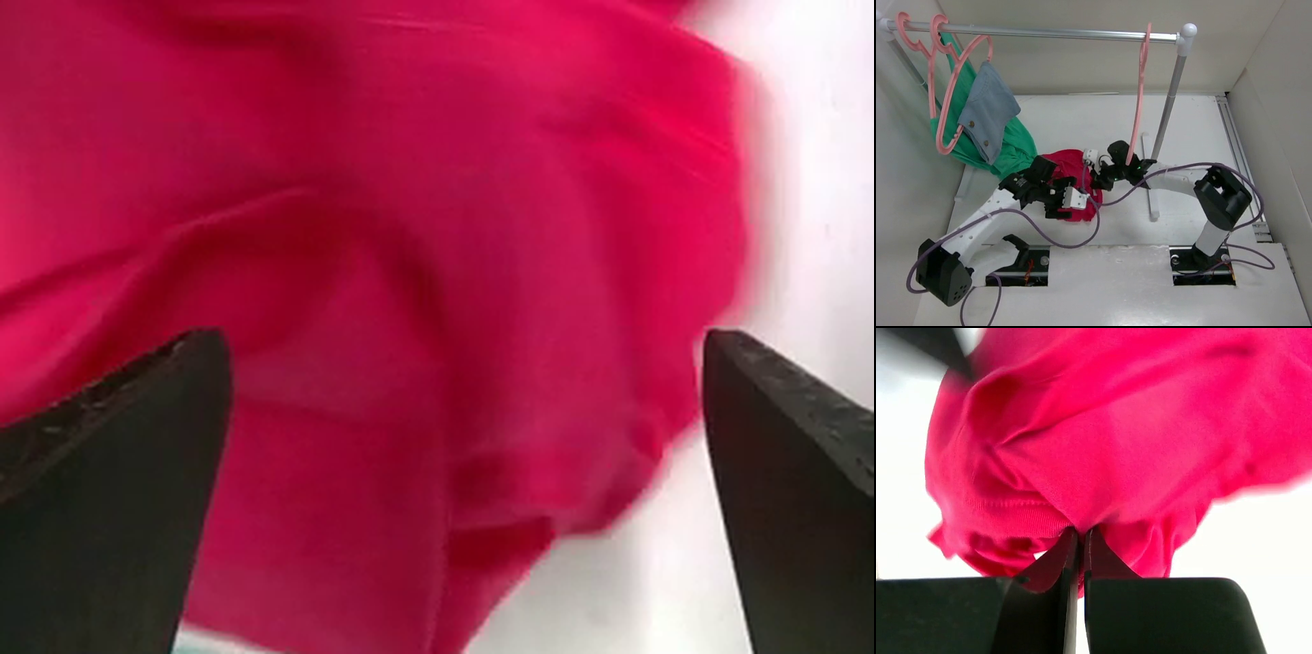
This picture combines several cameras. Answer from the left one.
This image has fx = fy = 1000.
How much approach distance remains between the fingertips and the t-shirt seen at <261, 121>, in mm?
49

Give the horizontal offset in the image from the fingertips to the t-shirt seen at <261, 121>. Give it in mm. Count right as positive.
-37

